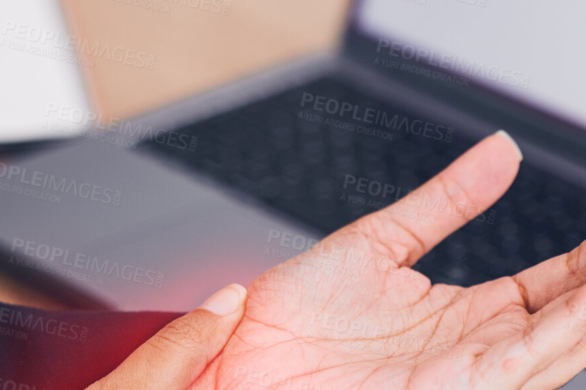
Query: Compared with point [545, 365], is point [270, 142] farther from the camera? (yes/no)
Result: Yes.
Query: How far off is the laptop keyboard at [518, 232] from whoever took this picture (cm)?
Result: 49 cm.
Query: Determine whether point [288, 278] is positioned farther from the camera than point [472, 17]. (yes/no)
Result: No.
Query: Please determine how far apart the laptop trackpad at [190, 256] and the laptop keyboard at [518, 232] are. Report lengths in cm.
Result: 11 cm.
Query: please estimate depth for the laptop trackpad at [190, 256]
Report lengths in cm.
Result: 48 cm.
